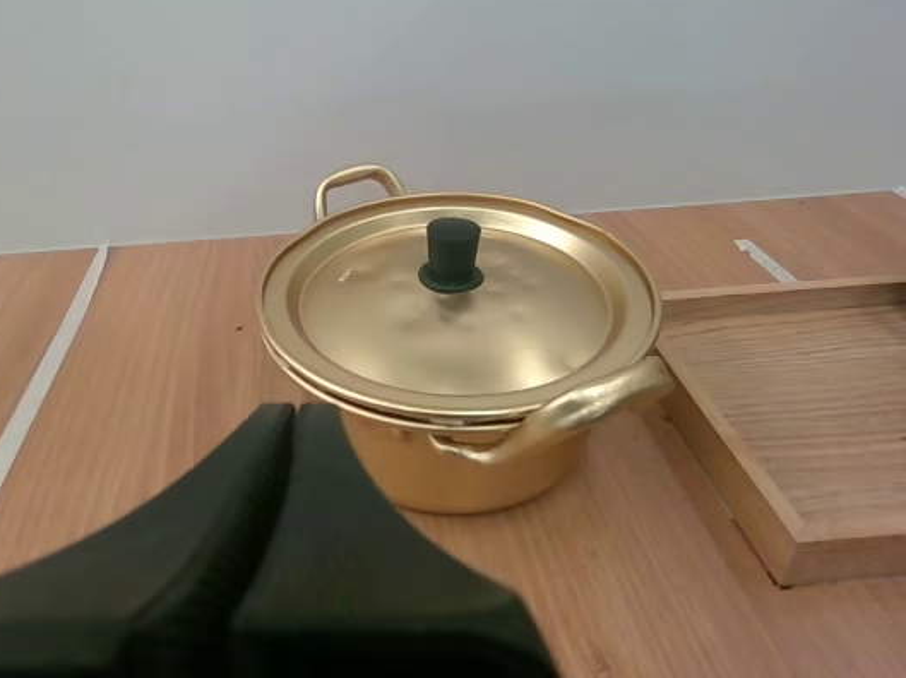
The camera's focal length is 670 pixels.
Q: What would you say the width of the black knob is (centimetres)?
A: 2.0 centimetres
Q: Give me a length estimate for the black knob.
(A) 13.6 centimetres (B) 3.1 centimetres (C) 6.6 centimetres
A: B
Q: Say the depth of the black knob.
(A) 116.3 centimetres (B) 238.6 centimetres (C) 56.7 centimetres (D) 27.6 centimetres
A: D
